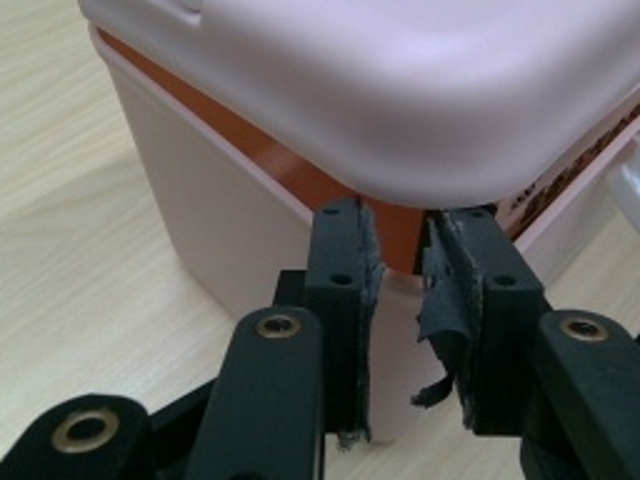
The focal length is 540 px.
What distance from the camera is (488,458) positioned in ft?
0.702

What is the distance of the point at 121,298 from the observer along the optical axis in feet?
0.847

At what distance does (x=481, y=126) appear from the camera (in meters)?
0.086

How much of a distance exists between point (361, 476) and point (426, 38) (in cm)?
17.5

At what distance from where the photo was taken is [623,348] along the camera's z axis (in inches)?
2.63

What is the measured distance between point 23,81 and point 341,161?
1.110 feet

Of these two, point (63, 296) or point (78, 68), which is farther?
point (78, 68)

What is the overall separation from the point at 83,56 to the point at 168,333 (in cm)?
23.1

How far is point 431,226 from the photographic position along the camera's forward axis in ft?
0.334

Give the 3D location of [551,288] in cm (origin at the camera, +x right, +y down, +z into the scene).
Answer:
(11.4, 2.4, 26.2)

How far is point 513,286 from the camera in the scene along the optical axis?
0.247 ft

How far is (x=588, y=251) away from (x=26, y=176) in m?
0.307

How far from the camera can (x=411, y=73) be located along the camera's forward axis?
0.278ft

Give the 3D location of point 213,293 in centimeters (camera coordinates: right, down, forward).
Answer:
(-4.8, 2.4, 25.2)

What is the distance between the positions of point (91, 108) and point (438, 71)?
308 mm

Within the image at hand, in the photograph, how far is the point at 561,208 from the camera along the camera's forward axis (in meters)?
0.122

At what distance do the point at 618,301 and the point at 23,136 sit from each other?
1.118 ft

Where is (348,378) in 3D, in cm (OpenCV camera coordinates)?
(0.4, 2.0, 8.0)

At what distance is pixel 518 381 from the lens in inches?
3.10

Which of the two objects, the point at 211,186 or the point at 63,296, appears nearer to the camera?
the point at 211,186

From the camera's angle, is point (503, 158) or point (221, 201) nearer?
point (503, 158)

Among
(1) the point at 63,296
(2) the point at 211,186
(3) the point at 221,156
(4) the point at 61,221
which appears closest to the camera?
(3) the point at 221,156

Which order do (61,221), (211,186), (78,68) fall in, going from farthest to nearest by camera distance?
(78,68)
(61,221)
(211,186)
